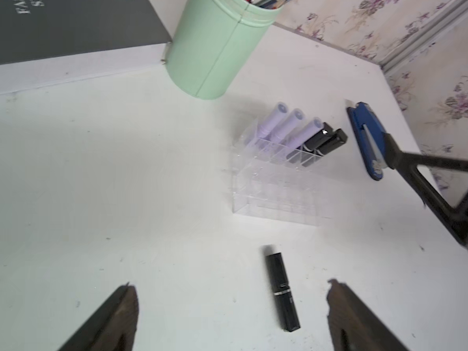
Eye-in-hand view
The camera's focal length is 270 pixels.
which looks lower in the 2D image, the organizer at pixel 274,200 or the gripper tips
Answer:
the gripper tips
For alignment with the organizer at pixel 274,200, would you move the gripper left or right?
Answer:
right
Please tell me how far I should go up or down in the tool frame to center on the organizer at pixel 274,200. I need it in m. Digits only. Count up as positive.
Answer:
-0.147
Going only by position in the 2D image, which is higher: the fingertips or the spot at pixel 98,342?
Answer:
the fingertips
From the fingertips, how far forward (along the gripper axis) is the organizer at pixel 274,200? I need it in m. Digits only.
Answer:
0.242
